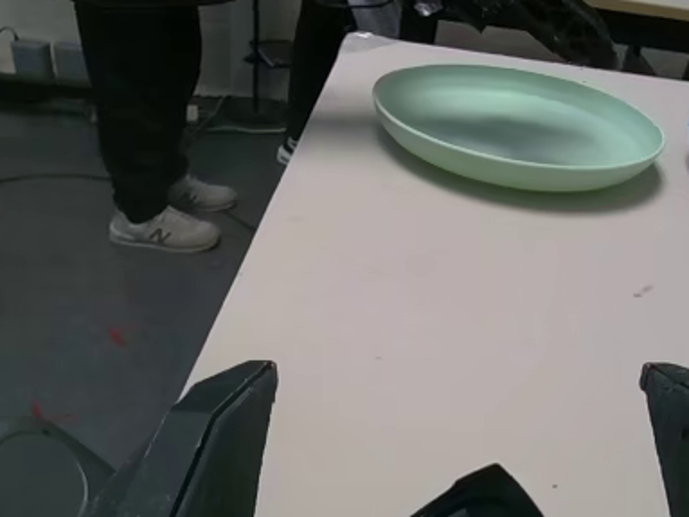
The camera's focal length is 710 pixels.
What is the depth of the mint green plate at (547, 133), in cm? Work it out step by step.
Actual size ≈ 18.4 cm
Edge pixels: (377, 105), (659, 152)
Size in the image = √((659 − 377)² + (152 − 105)²) = 286 px
Distance from the camera = focal length × actual size / size in the image = 710 × 18.4 / 286 = 45.7 cm
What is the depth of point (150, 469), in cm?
9.1
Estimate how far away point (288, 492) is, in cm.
20.6
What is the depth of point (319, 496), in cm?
20.6
